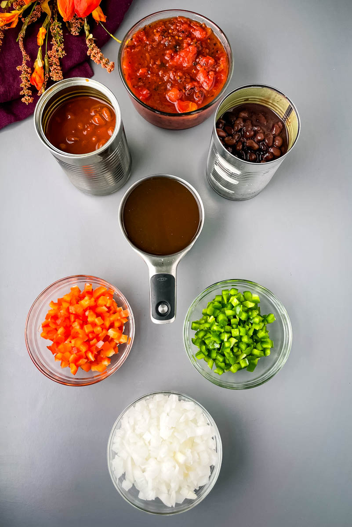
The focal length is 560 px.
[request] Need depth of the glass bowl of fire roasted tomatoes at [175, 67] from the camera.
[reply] 0.539 m
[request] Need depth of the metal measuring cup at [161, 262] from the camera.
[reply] 0.529 m
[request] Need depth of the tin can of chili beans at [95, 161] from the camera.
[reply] 0.496 m
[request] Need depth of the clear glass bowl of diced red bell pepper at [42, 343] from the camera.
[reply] 0.571 m
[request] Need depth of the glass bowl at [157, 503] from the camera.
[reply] 0.539 m
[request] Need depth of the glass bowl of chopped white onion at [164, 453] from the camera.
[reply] 0.518 m
